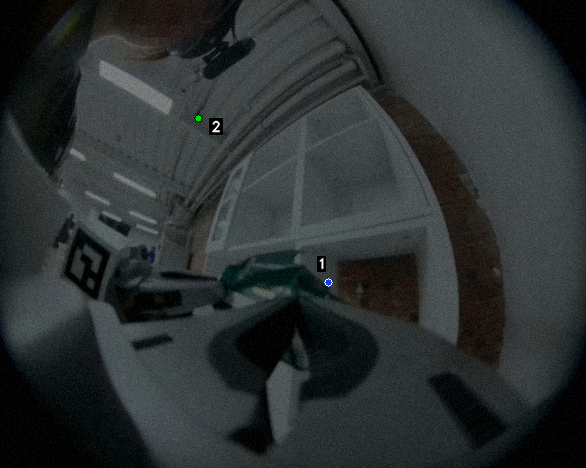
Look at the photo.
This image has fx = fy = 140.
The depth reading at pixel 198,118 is 128 cm.
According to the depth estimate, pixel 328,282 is 41 cm from the camera.
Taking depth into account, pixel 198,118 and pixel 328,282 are 233 cm apart.
